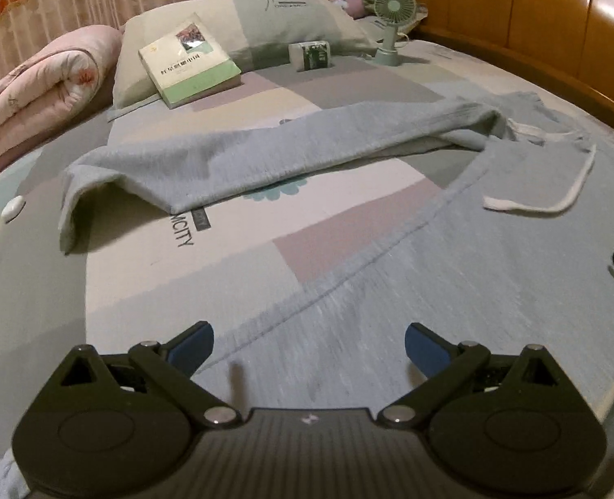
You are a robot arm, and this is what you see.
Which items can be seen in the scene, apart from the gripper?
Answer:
The scene contains a bed with a patchwork-print sheet, a grey garment, a pillow, a book, a small box, a small green fan, a folded pink quilt and a small white object.
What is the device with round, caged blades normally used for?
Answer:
It is normally used to blow air in order to cool a person.
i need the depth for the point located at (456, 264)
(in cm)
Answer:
21.0 cm
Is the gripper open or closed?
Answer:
The gripper is open, with its two fingers held apart.
